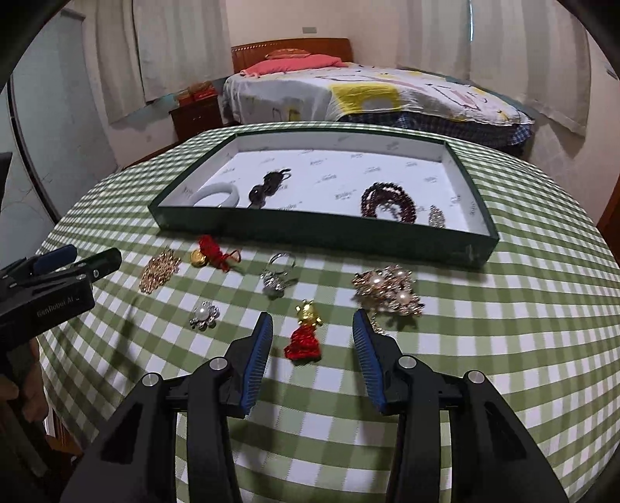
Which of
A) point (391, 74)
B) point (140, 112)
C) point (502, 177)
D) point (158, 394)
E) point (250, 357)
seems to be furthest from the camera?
point (140, 112)

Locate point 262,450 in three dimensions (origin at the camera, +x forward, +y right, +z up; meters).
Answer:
(0.096, -0.028, -0.104)

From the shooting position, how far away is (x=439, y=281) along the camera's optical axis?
6.41 inches

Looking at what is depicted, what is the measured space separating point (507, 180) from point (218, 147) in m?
0.459

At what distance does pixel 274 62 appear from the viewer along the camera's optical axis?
5.162 ft

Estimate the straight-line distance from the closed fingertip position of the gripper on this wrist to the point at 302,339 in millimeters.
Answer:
12

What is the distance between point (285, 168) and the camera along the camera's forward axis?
0.986 ft

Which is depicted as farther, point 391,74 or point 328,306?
point 391,74

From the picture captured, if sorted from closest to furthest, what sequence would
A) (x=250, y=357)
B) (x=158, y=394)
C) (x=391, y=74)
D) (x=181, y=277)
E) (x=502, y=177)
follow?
(x=158, y=394), (x=250, y=357), (x=181, y=277), (x=502, y=177), (x=391, y=74)

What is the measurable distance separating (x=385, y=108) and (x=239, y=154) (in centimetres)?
45.3

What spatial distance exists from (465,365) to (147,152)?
2900 millimetres

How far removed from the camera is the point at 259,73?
1.543 metres

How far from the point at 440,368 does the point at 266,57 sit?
2.688 meters

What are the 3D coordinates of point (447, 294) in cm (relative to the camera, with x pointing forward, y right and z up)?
(15.4, 9.9, -2.6)

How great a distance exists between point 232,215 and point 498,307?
22.7 centimetres

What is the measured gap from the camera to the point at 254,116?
45.08 inches

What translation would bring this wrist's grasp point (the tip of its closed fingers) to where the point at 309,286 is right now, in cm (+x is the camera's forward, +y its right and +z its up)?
(4.1, -0.4, 1.7)

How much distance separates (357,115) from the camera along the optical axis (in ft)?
1.745

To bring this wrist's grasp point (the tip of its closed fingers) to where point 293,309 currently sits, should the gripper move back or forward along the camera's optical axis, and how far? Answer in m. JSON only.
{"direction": "forward", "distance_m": 0.029}

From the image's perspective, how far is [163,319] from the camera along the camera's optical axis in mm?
156

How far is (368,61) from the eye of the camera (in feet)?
6.214

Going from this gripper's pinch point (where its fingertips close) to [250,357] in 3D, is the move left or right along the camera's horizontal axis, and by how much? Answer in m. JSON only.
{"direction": "left", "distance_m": 0.026}

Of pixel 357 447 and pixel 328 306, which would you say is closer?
pixel 357 447

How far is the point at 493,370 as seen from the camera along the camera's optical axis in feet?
0.360

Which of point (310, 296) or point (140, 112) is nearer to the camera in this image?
point (310, 296)

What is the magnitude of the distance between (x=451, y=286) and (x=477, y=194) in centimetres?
9.9

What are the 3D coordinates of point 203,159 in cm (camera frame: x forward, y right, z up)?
(28.7, -15.4, 13.9)
